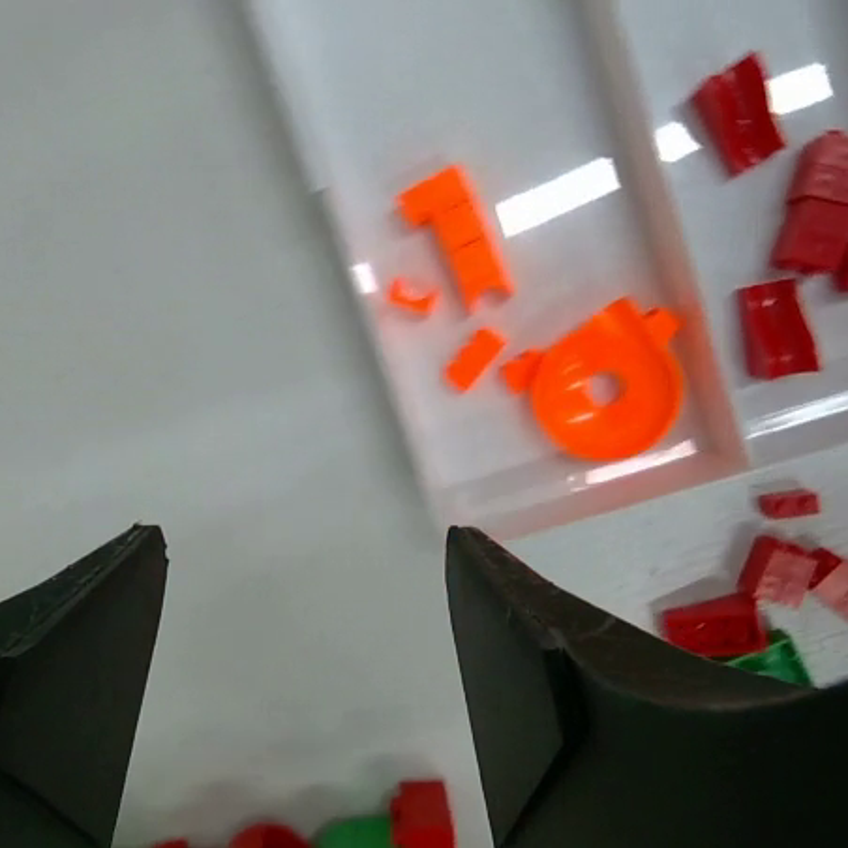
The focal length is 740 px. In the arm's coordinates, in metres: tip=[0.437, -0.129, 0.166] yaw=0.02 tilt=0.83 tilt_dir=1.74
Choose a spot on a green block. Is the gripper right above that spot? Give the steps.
Green block: pixel (346, 845)
Spot straight below the gripper: (371, 474)
Gap right in the picture ≈ -0.009 m
Gap up in the picture ≈ -0.149 m
Picture right, in the arm's axes = (cos(yaw), sin(yaw)) = (cos(0.02), sin(0.02)) = (1.000, 0.020)
Picture up, in the arm's axes = (-sin(yaw), cos(yaw)) = (-0.020, 1.000)
Move = gap right × picture right + gap up × picture up = -0.009 × (1.000, 0.020) + (-0.149) × (-0.020, 1.000) = (-0.006, -0.149) m
Goal = tip + move = (0.437, -0.129) + (-0.006, -0.149) = (0.431, -0.278) m
Length of the move = √((-0.006)² + (-0.149)²) = 0.149 m
Lined up (within 0.02 m)? 0.149 ≥ 0.02, so no
